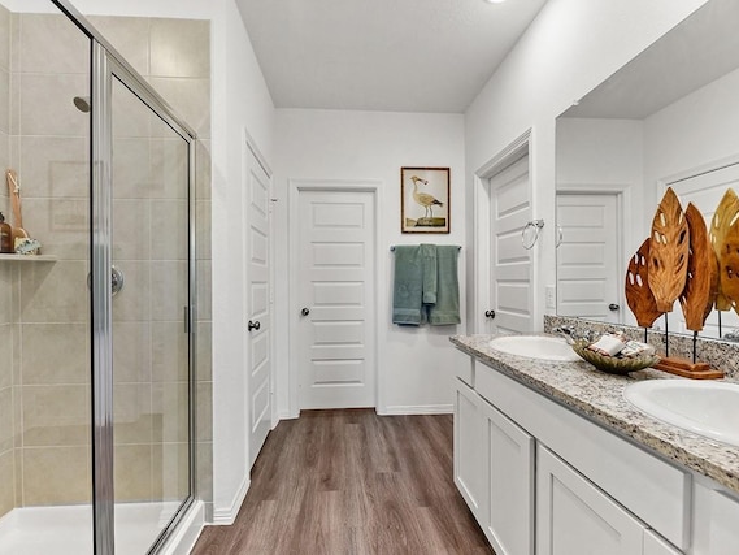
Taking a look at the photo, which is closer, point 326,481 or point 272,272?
point 326,481

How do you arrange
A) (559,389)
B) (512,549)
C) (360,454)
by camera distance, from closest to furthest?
1. (559,389)
2. (512,549)
3. (360,454)

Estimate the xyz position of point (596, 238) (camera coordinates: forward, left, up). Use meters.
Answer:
(1.68, -1.00, 0.17)

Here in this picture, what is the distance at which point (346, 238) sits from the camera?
3235mm

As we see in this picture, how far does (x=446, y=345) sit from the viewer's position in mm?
3256

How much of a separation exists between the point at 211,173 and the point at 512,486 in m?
1.79

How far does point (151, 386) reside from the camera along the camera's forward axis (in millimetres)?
1587

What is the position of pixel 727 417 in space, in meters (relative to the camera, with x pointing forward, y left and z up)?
(0.92, -0.86, -0.34)

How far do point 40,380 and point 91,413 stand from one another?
0.56m

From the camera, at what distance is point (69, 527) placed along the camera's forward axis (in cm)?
154

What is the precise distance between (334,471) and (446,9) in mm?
2644

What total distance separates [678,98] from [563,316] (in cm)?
101

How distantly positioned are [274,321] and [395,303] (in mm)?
984

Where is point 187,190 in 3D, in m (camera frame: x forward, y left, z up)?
(1.78, 0.85, 0.41)

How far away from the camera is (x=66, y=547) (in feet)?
4.92

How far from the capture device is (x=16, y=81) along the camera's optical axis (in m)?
1.53

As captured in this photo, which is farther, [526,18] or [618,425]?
[526,18]

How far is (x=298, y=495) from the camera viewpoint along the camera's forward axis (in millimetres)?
2018

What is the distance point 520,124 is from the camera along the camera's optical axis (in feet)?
7.45

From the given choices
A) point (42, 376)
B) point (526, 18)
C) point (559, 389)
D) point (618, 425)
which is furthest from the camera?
point (526, 18)

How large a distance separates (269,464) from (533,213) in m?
2.16

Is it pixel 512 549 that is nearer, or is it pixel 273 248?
pixel 512 549

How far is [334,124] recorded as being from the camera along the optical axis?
3134mm
